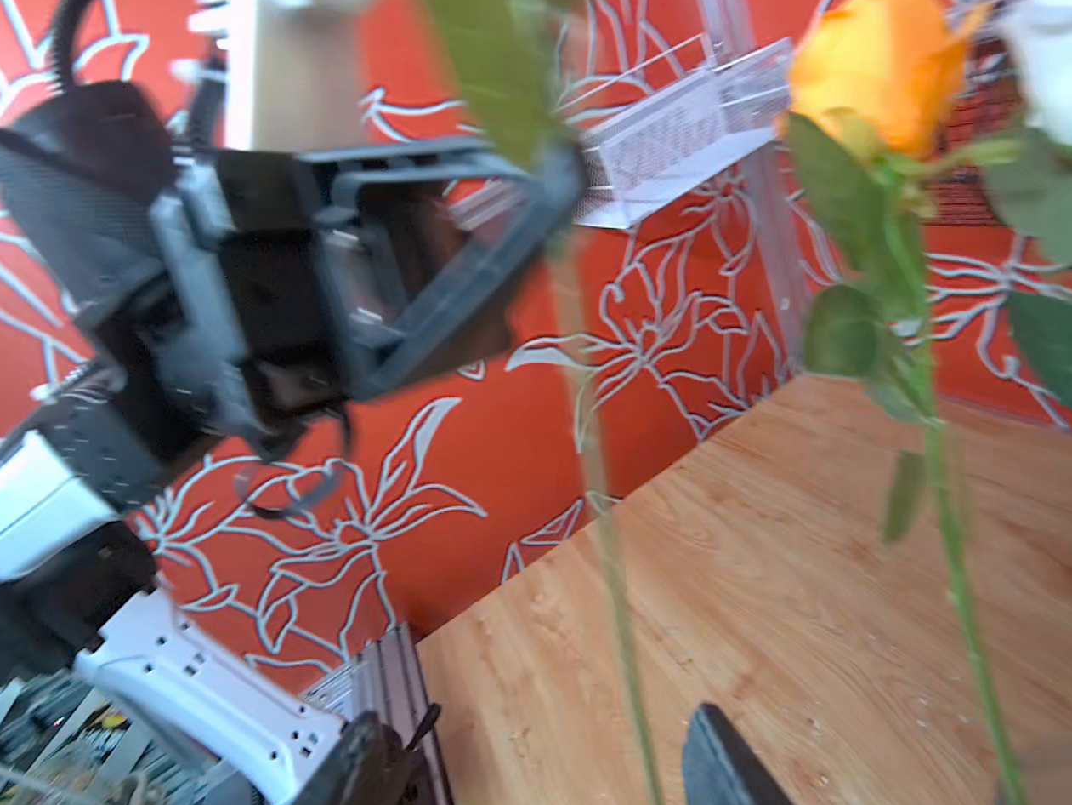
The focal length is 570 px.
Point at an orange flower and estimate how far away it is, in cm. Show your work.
Pixel: (883, 54)
Opposite edges: (806, 36), (956, 96)
Span in pixels = √((956 − 806)² + (96 − 36)²) = 162 px
Physical span ≈ 5.9 cm
Distance = focal length × physical span ÷ span in pixels = 570 × 5.9 ÷ 162 = 20.8 cm
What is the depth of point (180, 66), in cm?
56.0
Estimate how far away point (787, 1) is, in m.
0.662
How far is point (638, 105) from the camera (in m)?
0.726
